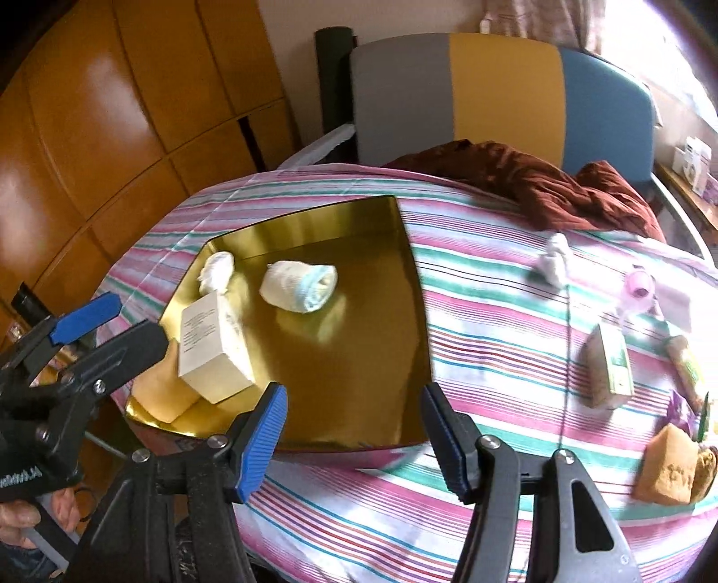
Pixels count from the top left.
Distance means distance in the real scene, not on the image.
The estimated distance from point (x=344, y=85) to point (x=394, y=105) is 0.264 m.
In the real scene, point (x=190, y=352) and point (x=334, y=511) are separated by 0.173 m, point to point.
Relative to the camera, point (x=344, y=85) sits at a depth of 0.821 m.
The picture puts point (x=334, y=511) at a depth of 0.159 m.
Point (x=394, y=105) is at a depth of 0.751 m.
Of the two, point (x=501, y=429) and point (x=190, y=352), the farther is point (x=190, y=352).
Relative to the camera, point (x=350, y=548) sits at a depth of 0.139 m.
